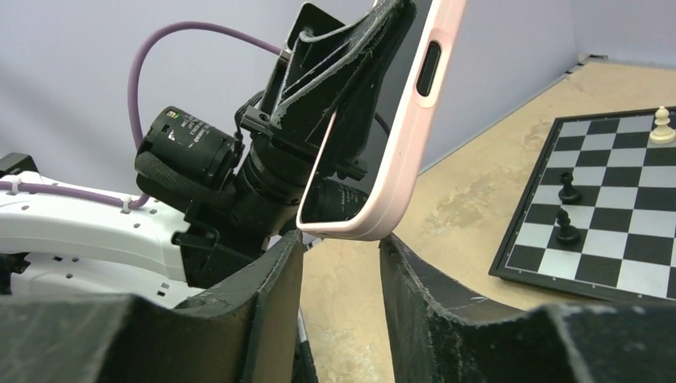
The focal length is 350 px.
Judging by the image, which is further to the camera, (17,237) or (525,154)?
(525,154)

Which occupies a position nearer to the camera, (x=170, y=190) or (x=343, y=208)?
(x=343, y=208)

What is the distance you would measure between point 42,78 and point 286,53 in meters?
0.52

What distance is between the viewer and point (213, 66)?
54.9 centimetres

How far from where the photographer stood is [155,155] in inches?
9.21

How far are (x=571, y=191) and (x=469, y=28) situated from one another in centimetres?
37.1

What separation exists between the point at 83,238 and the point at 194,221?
0.361 ft

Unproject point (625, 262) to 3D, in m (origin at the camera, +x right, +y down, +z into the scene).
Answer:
(0.284, 0.067, 0.346)

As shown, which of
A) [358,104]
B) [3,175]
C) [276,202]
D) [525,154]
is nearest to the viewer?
[358,104]

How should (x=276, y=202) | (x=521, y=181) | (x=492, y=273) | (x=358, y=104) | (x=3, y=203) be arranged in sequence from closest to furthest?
(x=358, y=104) < (x=276, y=202) < (x=3, y=203) < (x=492, y=273) < (x=521, y=181)

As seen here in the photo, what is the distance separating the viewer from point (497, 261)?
1.373ft

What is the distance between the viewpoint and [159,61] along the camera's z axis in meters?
0.53

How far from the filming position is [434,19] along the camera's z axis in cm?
10.5

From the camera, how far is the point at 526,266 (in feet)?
1.30

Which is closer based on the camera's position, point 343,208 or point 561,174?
point 343,208

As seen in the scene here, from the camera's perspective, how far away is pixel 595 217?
0.40 m

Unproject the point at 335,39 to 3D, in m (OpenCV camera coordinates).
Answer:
(-0.005, -0.084, 0.185)

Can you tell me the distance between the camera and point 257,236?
27.6cm

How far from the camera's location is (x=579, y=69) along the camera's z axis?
0.69m

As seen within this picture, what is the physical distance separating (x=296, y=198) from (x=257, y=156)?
40 mm

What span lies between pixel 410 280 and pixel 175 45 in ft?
1.87

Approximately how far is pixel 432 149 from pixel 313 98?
59.5cm

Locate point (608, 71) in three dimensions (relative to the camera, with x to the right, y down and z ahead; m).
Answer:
(0.472, -0.223, 0.611)
